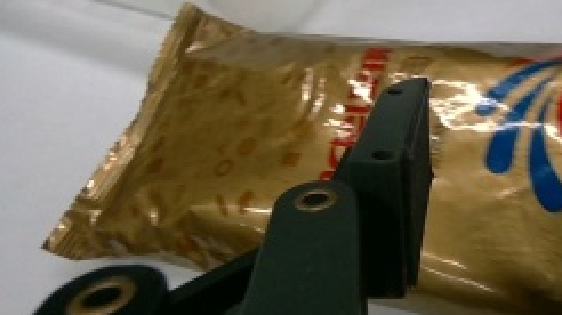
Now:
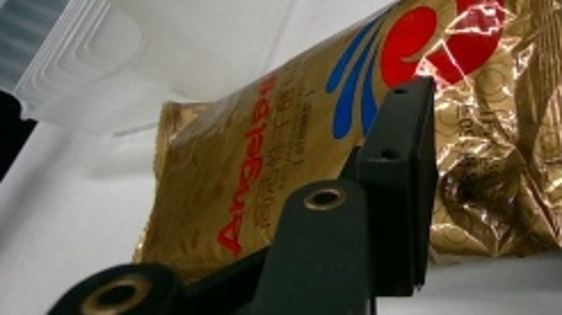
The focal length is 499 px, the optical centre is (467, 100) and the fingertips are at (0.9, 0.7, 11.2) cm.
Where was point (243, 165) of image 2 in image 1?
[328, 140]
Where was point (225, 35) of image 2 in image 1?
out of view
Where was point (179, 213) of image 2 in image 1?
[209, 156]
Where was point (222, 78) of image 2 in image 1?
[265, 7]
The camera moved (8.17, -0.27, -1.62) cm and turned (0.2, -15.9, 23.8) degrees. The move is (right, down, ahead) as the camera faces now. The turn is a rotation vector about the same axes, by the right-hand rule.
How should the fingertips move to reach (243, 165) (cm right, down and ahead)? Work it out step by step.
Match in image 1: (328, 140)
Lens distortion: small
Without the rotation = (328, 140) rotated by (-0.2, 15.9, -23.8) degrees = (493, 164)
Shift in x = 493 - 243 = 250 px
Pixels from centre = 493 - 467 = 26 px
Depth = (focal length * move right - pixels from centre * move ahead) / shift = (499 * 8.17 - 26 * (-1.62)) / 250 = (4076.83 - (-42.12)) / 250 = 4118.95 / 250 = 16.5 cm
Right of the camera = (x - centre x) * depth / focal length = (243 - 467) * 16.5 / 499 = -7.4 cm
Down from the camera = (y - centre y) * depth / focal length = (165 - 100) * 16.5 / 499 = 2.1 cm
From the fingertips = (right, down, depth) - fingertips = (-7.4, 2.1, 16.5) - (0.9, 0.7, 11.2) = (-8.3, 1.4, 5.3) cm
Is that point where the fingertips would close? no
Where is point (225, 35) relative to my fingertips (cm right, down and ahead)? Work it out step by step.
Match in image 1: out of view, so can't triangulate
Estimated depth: about 22.9 cm
Right of the camera = (x - centre x) * depth / focal length = (225 - 467) * 22.9 / 499 = -11.1 cm
Down from the camera = (y - centre y) * depth / focal length = (35 - 100) * 22.9 / 499 = -3.0 cm
From the fingertips = (right, down, depth) - fingertips = (-11.1, -3.0, 22.9) - (0.9, 0.7, 11.2) = (-12.0, -3.7, 11.7) cm
Is that point where the fingertips would close? no
